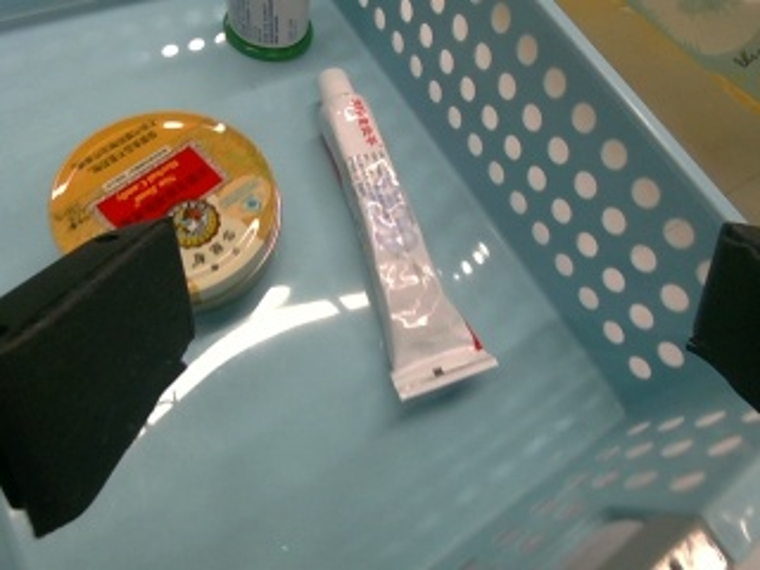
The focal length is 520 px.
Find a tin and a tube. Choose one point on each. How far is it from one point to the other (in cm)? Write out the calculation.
Tin: at (165, 203), depth ≈ 16.7 cm
Tube: at (393, 260), depth ≈ 18.2 cm
Offset across the image ≈ 7.6 cm
Depth offset = 18.2 - 16.7 = 1.5 cm
Straight-line distance = √(offset across the image² + depth offset²) = √(7.6² + 1.5²) = 7.7 cm
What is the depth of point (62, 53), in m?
0.210
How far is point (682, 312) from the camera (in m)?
0.153
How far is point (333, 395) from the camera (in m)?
0.176
